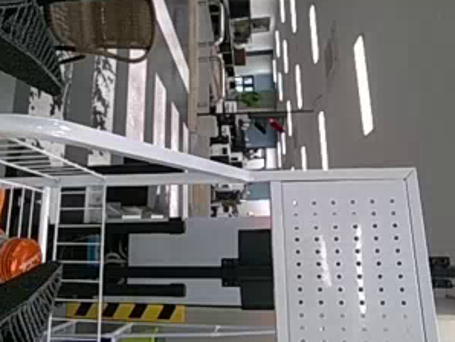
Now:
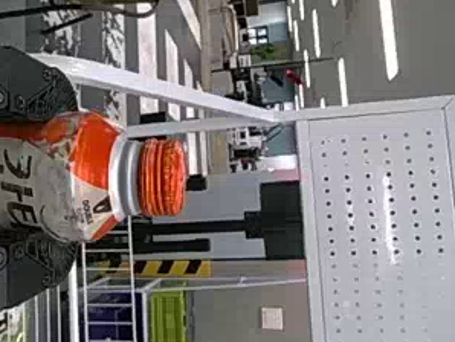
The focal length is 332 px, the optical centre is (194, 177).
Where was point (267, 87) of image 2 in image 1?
[251, 133]
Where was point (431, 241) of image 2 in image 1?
[395, 307]
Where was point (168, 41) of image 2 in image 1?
[158, 84]
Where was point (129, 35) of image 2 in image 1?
[119, 76]
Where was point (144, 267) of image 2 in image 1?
[115, 310]
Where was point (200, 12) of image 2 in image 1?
[190, 59]
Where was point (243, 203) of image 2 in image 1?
[221, 250]
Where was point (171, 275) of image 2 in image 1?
[143, 320]
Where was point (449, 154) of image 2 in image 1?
[411, 223]
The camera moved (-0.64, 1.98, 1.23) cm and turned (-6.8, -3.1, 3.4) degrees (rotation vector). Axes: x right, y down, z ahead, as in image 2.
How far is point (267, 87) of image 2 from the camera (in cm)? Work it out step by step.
In image 1: (251, 133)
Lens distortion: small
Corrected for the turn = (251, 133) rotated by (6.8, 3.1, -3.4) degrees = (267, 87)
Shift in x = 267 − 267 = 0 px, too small to triangulate
Depth by eye ≈ 834.7 cm
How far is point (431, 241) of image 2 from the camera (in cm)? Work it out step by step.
In image 1: (395, 307)
Lens distortion: small
Corrected for the turn = (395, 307) rotated by (6.8, 3.1, -3.4) degrees = (419, 255)
Shift in y = 255 − 241 = 14 px
Pixels from centre = 255 − 177 = 78 px
Depth = (focal length × move down − pixels from centre × move ahead) / shift = (332 × 1.98 − 78 × 1.23) / 14 = (657.36 − 95.94) / 14 = 561.42 / 14 = 40.1 cm
